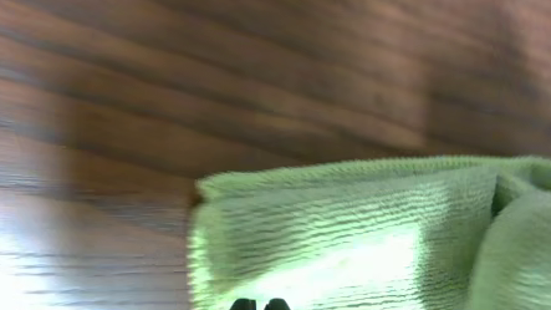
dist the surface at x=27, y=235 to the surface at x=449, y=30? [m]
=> 0.160 m
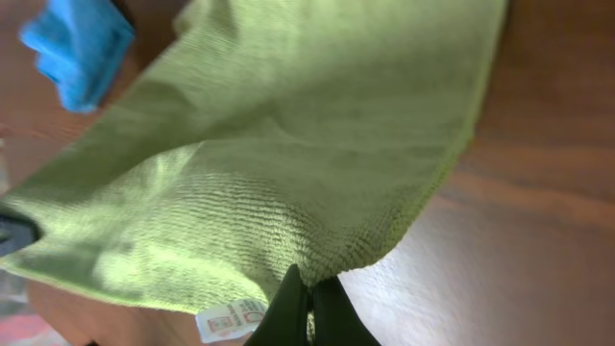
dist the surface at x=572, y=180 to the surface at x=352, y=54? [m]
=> 0.151 m
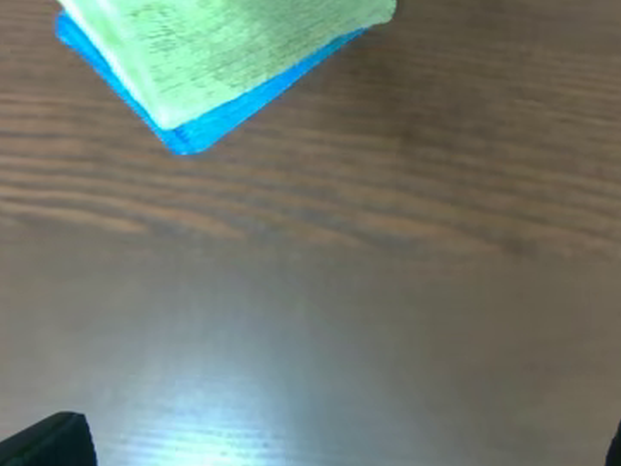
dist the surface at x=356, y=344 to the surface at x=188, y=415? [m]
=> 0.111 m
